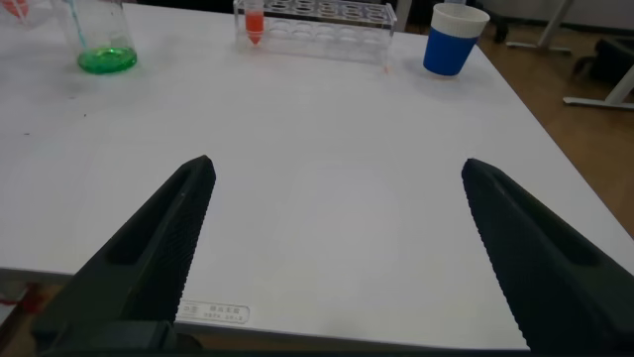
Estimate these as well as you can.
(1) What's the depth to point (182, 44)?
A: 513 mm B: 937 mm
Solution: A: 513 mm
(2) Tell me: point (576, 118) or point (374, 164), which is nearer the camera?
A: point (374, 164) B: point (576, 118)
Solution: A: point (374, 164)
(3) the camera and point (304, 231) more than 500 mm apart?
A: Yes B: No
Solution: B: No
(4) What's the depth to point (78, 92)?
A: 1077 mm B: 649 mm C: 392 mm
Solution: C: 392 mm
(5) which is deeper point (170, 112) or point (183, 299)
A: point (170, 112) B: point (183, 299)
Solution: A: point (170, 112)
(6) Judging from the image, how far is point (374, 164) from point (183, 299)?
A: 720 mm B: 222 mm C: 123 mm D: 400 mm
Solution: B: 222 mm
(7) What's the spatial distance between point (78, 92) and point (304, 231)?
A: 561 mm B: 925 mm C: 341 mm
Solution: C: 341 mm
